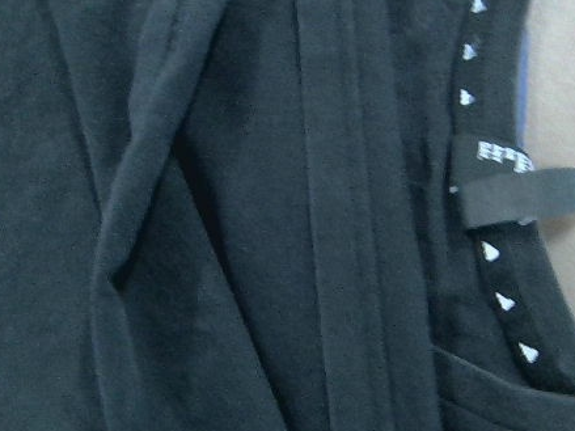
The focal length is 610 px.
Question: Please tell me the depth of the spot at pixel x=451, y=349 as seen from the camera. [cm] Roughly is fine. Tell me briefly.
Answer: From the lens, the spot at pixel x=451, y=349 is about 21 cm away.

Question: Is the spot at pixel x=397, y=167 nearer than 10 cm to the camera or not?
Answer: no

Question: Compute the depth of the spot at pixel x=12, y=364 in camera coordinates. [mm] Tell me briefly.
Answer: Along the camera's viewing axis, the spot at pixel x=12, y=364 is 219 mm out.

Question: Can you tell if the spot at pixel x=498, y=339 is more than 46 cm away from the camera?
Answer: no

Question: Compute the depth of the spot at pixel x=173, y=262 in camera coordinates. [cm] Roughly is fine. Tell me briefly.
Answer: Along the camera's viewing axis, the spot at pixel x=173, y=262 is 22 cm out.

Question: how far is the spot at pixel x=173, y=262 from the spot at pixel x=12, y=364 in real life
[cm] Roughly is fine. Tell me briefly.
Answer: Straight-line distance, the spot at pixel x=12, y=364 to the spot at pixel x=173, y=262: 7 cm.

